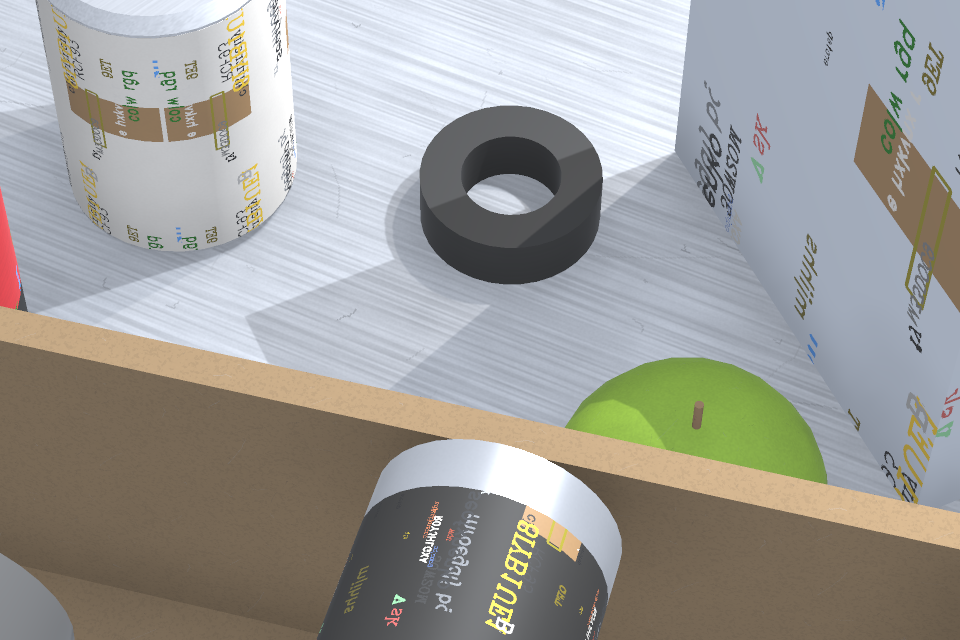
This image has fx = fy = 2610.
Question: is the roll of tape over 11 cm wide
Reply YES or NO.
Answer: NO

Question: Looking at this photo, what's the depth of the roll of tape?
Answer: 81.2 cm

